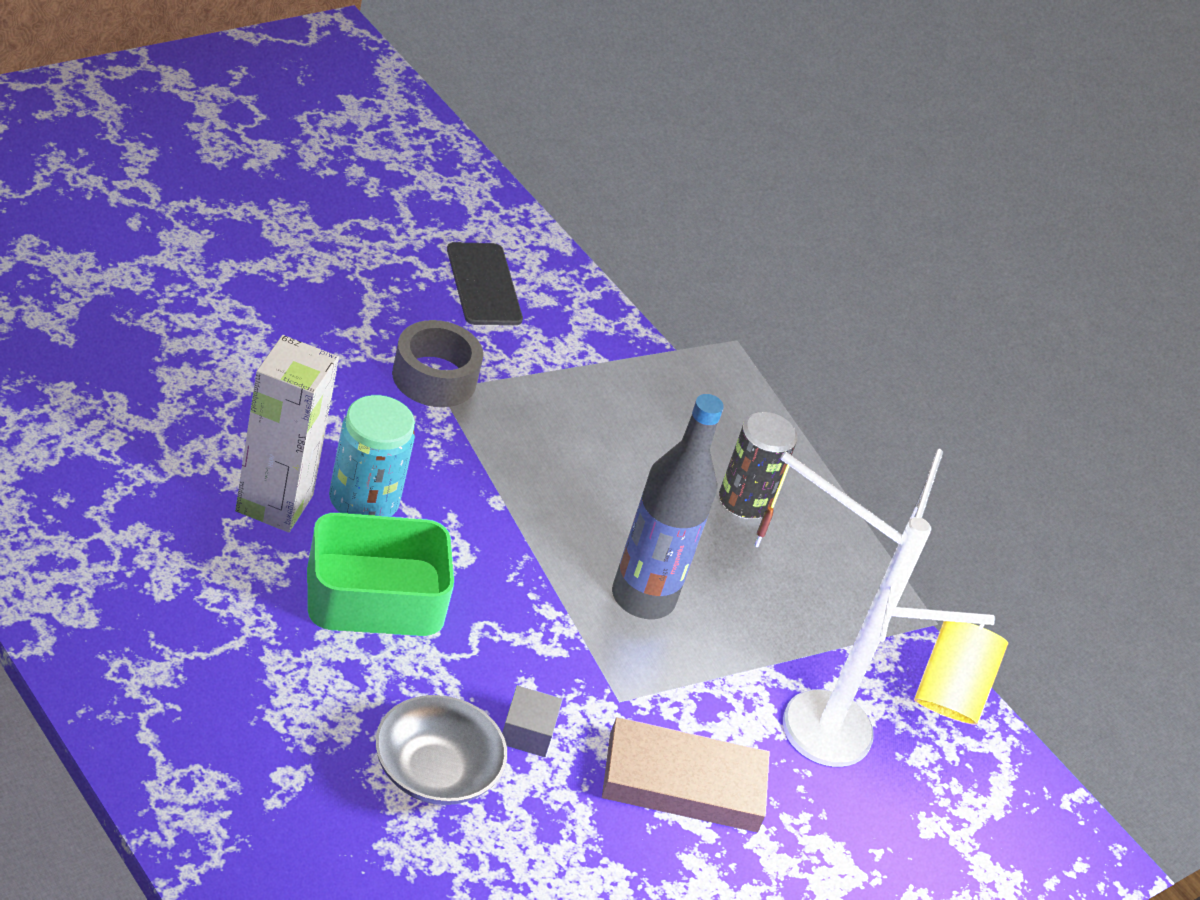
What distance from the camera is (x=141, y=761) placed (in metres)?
2.240

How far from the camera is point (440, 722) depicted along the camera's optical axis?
234.2 cm

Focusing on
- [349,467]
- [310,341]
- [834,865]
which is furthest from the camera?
[310,341]

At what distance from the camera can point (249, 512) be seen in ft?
8.214

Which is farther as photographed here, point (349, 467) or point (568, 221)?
point (568, 221)

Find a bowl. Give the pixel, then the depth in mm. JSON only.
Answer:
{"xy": [440, 749], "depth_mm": 2328}

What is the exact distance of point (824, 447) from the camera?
4.110m

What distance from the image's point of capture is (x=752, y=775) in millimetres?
2359

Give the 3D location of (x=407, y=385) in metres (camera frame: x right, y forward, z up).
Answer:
(-0.232, 2.697, 0.078)

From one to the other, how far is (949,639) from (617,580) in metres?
0.406

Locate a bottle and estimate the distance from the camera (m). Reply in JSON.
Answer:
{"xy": [670, 519], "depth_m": 2.421}

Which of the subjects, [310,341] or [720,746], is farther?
[310,341]

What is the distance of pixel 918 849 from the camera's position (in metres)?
2.376

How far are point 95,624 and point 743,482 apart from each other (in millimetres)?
770

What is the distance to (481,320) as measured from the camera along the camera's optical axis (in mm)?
2827

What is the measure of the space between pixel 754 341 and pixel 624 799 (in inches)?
81.00

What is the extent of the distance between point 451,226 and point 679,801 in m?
0.961

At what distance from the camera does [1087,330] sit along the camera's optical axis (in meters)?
4.545

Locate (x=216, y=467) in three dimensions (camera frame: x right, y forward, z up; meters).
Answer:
(-0.437, 2.554, -0.020)
